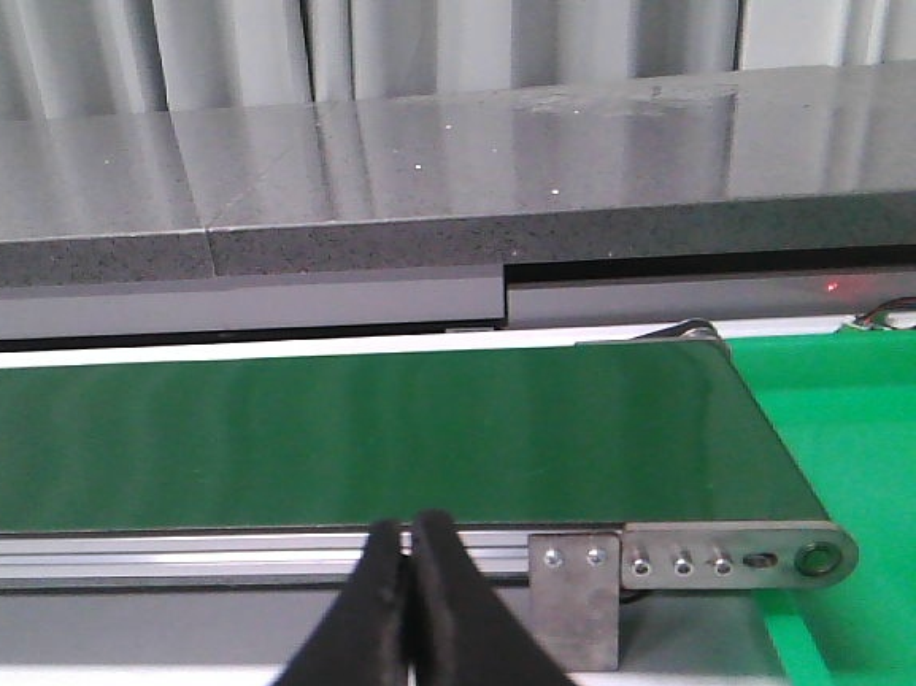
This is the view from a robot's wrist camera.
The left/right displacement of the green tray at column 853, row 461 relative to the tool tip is 21.3 centimetres to the right.
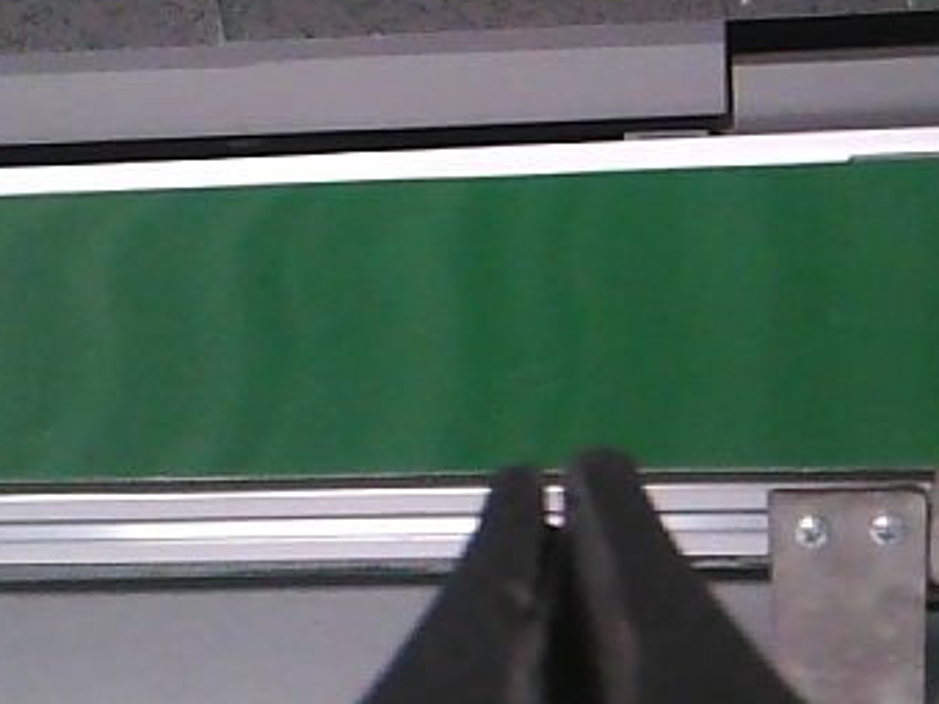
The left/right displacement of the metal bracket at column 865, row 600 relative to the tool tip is 6.1 centimetres to the right.
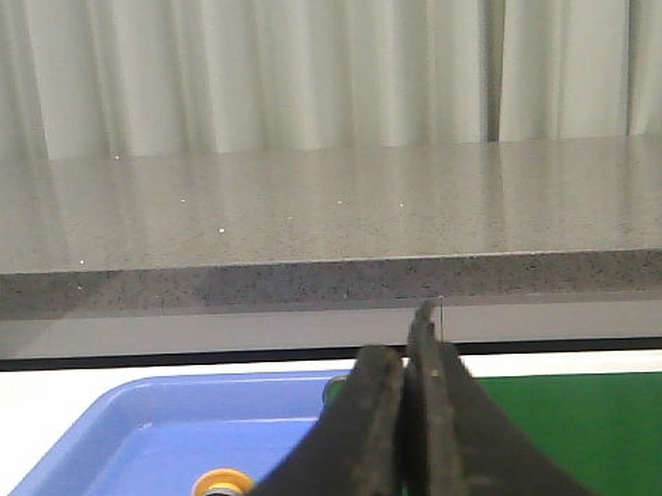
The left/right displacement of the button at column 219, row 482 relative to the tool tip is 10.6 centimetres to the left.
